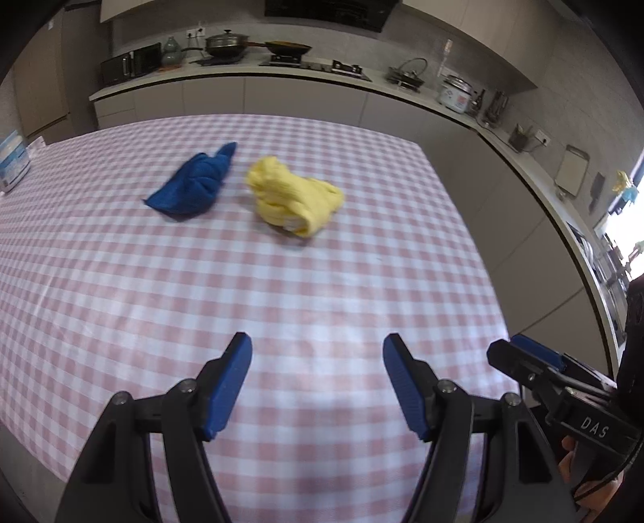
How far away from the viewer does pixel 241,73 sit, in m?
about 1.105 m
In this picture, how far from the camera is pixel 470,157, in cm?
about 139.8 cm
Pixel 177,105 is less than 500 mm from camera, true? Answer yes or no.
no
